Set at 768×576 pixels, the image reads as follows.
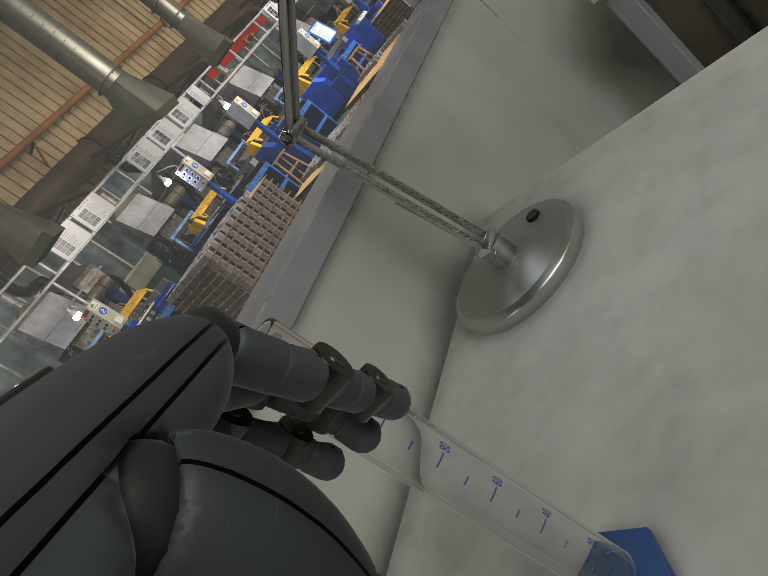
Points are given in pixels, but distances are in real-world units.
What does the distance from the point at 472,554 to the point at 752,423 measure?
21.8cm

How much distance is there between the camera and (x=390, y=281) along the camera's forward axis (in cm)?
67.4

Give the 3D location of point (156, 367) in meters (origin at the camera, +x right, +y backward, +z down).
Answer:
(-0.034, -0.090, 0.012)

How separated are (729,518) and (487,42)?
0.908 m

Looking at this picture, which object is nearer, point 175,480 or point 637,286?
point 175,480

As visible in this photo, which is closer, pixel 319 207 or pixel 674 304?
pixel 674 304

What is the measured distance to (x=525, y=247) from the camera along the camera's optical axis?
0.615 m

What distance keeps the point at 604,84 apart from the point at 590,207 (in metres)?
0.798

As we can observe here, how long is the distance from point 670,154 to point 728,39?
1376mm

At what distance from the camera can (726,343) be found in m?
0.374

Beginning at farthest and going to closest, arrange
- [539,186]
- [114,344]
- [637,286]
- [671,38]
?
[671,38] → [539,186] → [637,286] → [114,344]

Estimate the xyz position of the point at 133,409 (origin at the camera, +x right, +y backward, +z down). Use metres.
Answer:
(-0.034, -0.080, 0.016)

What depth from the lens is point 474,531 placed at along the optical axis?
45.8 cm

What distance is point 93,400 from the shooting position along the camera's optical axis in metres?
0.078

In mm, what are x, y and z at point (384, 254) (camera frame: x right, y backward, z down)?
(1, -686, -38)

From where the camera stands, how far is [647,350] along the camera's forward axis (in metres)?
0.424

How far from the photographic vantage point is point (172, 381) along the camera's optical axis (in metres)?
0.090

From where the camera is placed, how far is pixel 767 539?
28.9cm

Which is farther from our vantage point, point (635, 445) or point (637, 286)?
point (637, 286)

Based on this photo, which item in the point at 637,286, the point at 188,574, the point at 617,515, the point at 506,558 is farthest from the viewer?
the point at 637,286

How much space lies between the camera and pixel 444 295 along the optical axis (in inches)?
28.24

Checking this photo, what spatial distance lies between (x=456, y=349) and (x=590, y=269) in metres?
0.177
